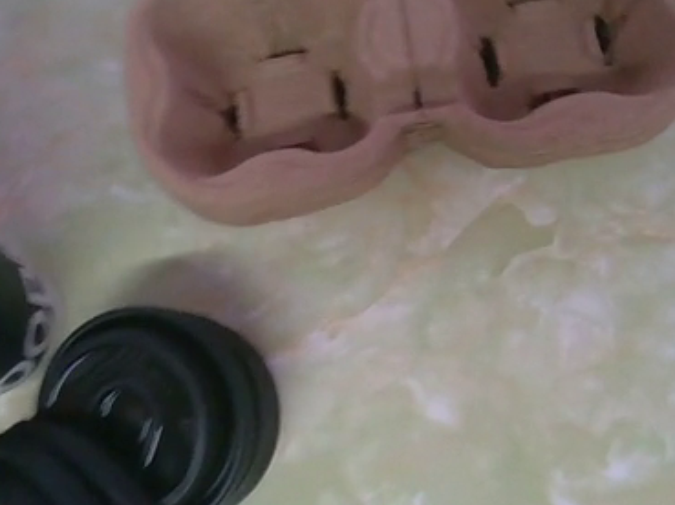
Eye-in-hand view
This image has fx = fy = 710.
* **the carrier seen at (x=423, y=42) depth value:** 26 cm
* **distance camera to the point at (x=30, y=92):** 36 cm
* **the point at (x=496, y=8) / the carrier seen at (x=423, y=42) distance:** 6 cm
* **the lids seen at (x=121, y=471) or the point at (x=496, y=8) farther away:** the point at (x=496, y=8)
* **lens-to-point at (x=482, y=180) distance:** 31 cm
* **est. distance the lids seen at (x=121, y=471) to the point at (x=185, y=105):** 14 cm
* **the point at (x=11, y=489) distance from viewpoint:** 24 cm
* **the point at (x=185, y=105) range from camera:** 28 cm
